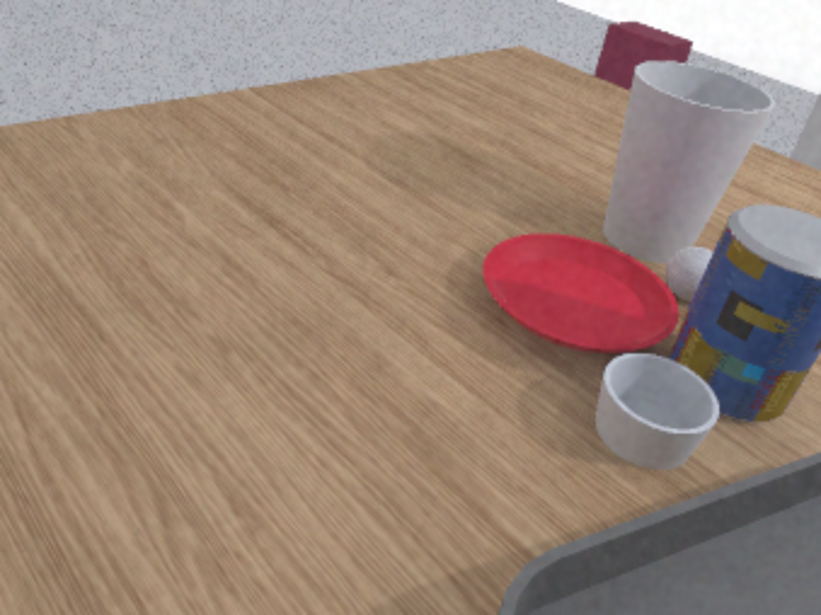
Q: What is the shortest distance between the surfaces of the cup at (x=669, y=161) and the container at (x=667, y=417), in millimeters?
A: 161
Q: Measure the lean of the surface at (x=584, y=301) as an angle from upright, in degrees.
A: 90
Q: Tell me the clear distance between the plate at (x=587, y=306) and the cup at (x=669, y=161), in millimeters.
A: 29
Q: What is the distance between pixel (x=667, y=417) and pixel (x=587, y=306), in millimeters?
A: 103
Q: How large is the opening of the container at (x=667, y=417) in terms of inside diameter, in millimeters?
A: 56
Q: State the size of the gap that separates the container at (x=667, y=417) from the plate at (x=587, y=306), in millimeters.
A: 21
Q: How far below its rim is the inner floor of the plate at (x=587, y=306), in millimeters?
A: 13
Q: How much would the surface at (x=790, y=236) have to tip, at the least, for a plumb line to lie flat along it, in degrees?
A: 90
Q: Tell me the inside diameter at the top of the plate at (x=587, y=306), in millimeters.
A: 125
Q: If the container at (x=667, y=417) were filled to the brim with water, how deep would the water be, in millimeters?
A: 29
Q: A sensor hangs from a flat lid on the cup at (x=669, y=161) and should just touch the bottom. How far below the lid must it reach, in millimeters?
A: 129
